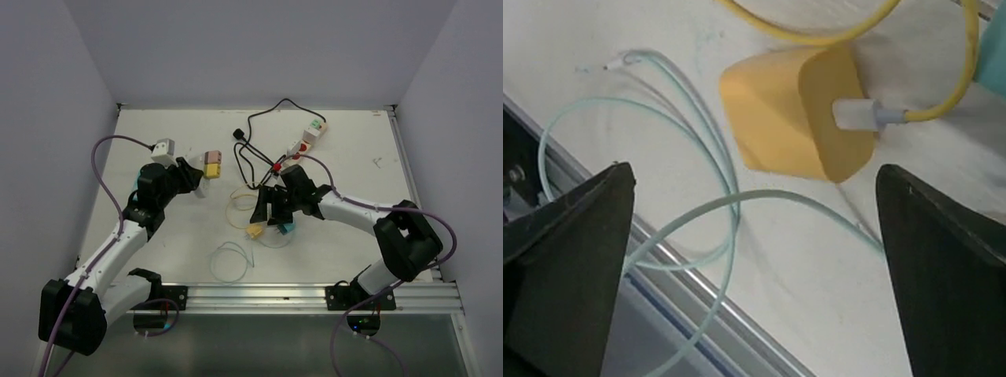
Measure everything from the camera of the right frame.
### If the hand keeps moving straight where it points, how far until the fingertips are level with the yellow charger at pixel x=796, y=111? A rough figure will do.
0.02 meters

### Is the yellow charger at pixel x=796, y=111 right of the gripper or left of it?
right

